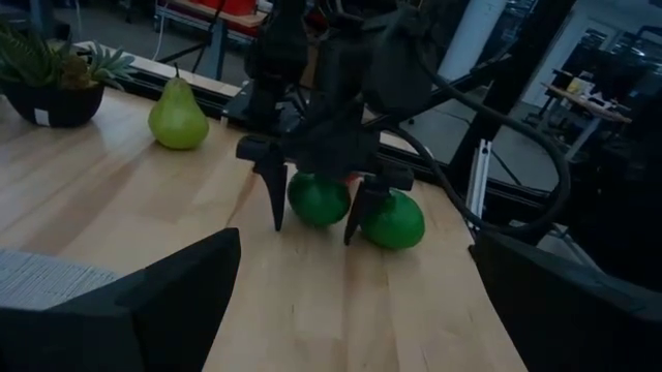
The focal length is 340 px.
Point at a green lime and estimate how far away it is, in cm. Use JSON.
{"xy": [391, 227], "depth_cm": 38.3}
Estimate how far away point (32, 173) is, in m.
0.337
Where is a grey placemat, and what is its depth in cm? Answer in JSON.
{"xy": [42, 280], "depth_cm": 25.0}
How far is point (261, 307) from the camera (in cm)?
29.0
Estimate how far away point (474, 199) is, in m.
0.544
